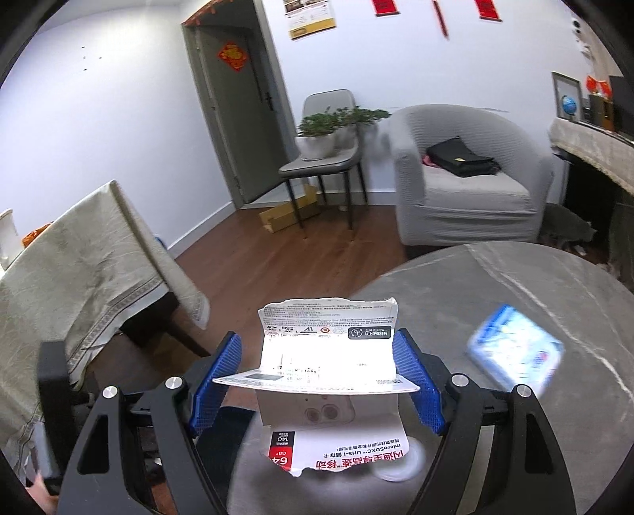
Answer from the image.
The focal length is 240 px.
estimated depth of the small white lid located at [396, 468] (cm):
10.5
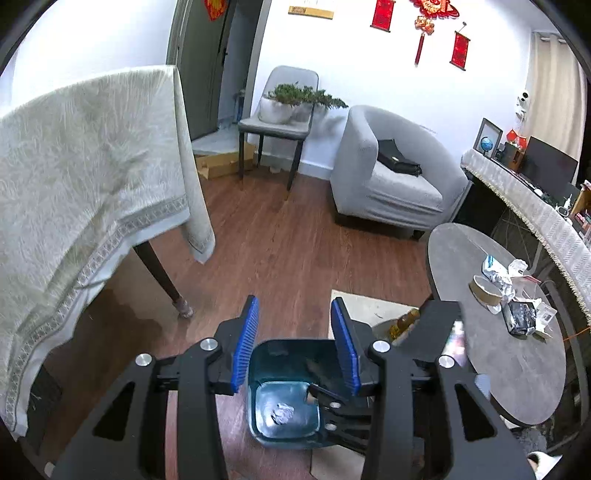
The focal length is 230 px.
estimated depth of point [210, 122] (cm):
229.3
